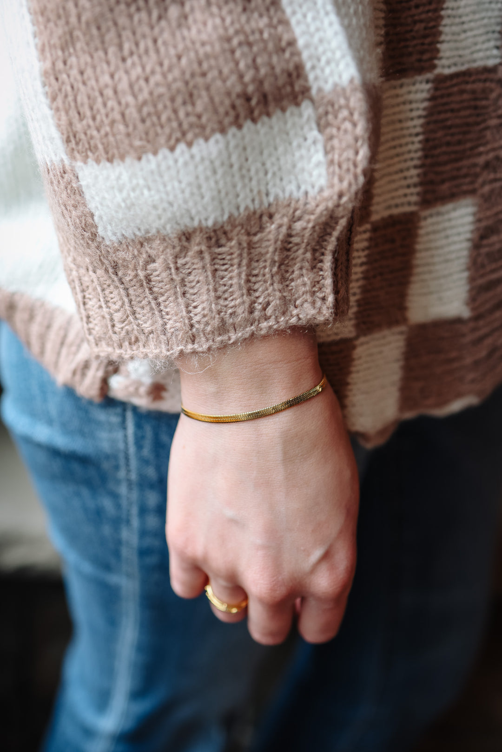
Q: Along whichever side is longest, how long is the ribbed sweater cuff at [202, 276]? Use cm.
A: 11.0 cm
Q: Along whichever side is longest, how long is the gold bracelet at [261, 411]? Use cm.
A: 5.8 cm
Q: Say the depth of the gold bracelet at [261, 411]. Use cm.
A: 32.5 cm
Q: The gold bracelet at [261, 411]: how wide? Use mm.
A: 3 mm
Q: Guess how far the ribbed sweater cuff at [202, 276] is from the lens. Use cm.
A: 30.8 cm
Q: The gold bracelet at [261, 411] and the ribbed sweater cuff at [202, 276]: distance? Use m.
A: 0.061 m
